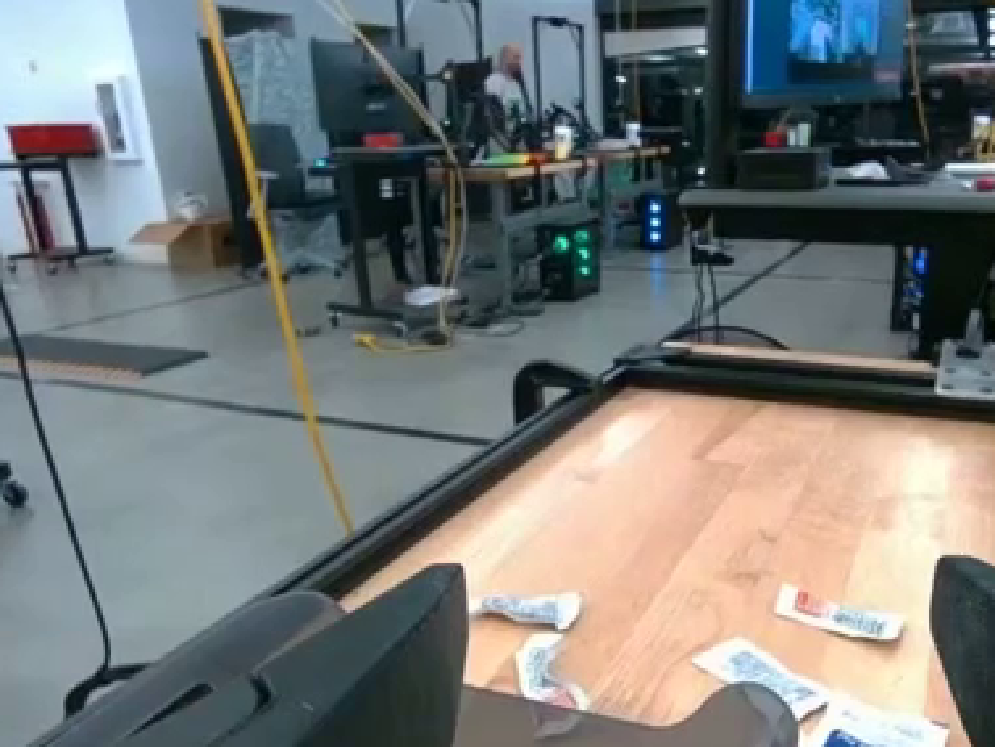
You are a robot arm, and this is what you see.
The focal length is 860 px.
Please find the distance between the white packet at (733,658) and the gripper's fingertips. Round it. Reply in plain English. Answer: Something like 31 centimetres.
